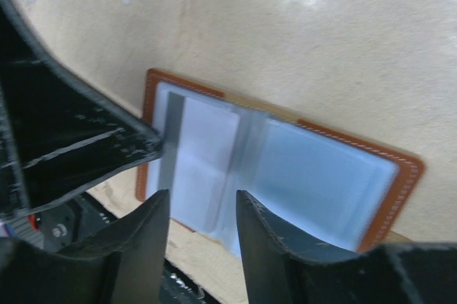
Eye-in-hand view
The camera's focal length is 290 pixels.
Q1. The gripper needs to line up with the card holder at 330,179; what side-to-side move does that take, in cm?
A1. 6.3 cm right.

